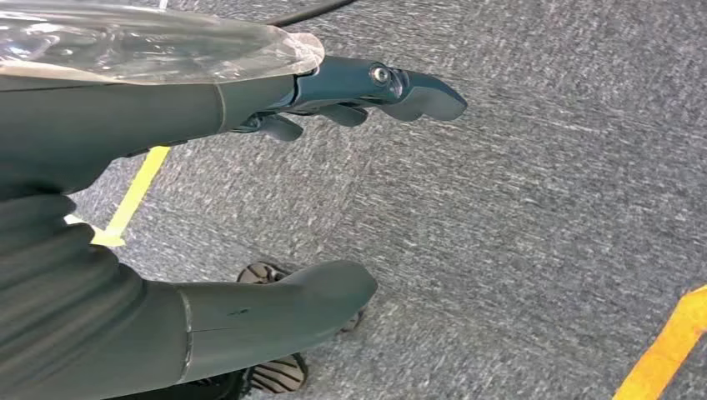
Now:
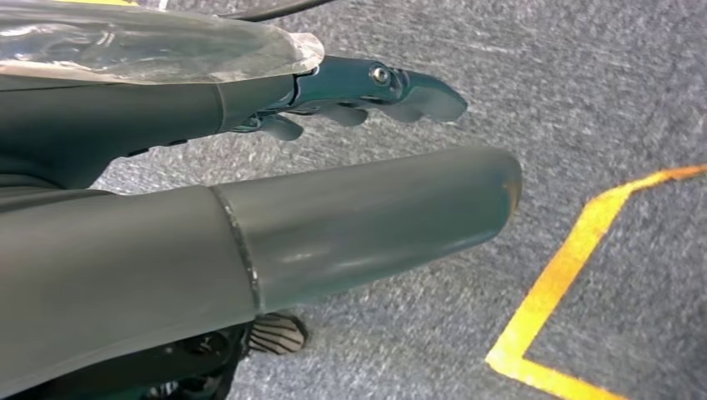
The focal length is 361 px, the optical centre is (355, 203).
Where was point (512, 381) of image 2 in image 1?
out of view
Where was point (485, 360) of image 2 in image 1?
out of view
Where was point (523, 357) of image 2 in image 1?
out of view
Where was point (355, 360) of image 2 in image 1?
out of view
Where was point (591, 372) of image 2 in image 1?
out of view
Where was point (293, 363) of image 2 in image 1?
out of view
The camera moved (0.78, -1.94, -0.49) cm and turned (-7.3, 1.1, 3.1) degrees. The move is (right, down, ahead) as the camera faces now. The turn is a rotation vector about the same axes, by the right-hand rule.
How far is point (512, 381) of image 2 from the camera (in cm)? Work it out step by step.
Match in image 1: out of view, so can't triangulate
Depth: about 68.1 cm
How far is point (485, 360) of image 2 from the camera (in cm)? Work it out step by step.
Match in image 1: out of view, so can't triangulate
Depth: about 68.9 cm
